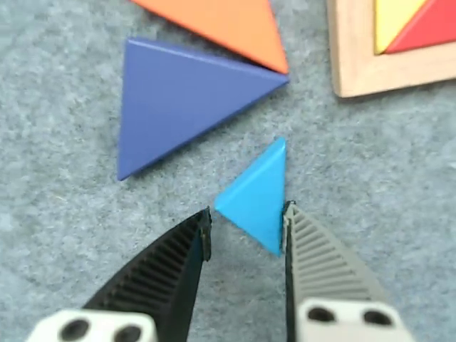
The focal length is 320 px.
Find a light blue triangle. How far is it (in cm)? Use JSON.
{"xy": [252, 201], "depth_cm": 11.3}
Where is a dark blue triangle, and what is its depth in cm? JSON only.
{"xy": [181, 92], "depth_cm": 9.5}
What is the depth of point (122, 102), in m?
0.10
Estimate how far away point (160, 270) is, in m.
0.09
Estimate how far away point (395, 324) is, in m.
0.07
